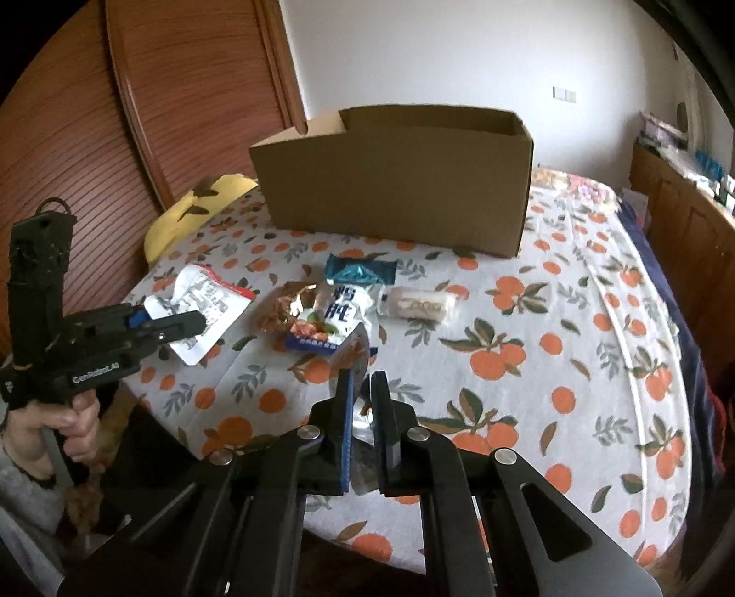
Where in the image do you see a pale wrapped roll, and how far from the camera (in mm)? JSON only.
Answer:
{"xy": [421, 302], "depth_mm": 212}

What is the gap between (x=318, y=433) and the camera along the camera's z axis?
7.8cm

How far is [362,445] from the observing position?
0.354 ft

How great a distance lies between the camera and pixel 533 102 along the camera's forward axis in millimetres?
1231

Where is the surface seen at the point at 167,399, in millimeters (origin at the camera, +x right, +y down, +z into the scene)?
(-165, 82, 192)

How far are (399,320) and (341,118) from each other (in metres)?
0.404

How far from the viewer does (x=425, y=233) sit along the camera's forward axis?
0.280 metres

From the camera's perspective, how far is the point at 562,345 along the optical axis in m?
0.176

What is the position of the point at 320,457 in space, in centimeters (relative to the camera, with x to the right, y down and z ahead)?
(-1.1, 4.4, 7.2)

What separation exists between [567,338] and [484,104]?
6.405 ft

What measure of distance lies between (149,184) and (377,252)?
79.7 cm

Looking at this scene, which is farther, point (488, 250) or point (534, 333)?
point (488, 250)

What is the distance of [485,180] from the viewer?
209 millimetres

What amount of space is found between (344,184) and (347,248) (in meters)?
0.070

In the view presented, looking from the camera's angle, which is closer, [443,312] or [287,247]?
[443,312]

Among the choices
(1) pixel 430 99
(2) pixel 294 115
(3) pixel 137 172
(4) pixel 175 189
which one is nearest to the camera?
(3) pixel 137 172

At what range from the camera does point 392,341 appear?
8.20 inches

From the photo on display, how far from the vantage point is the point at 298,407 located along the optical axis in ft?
0.591
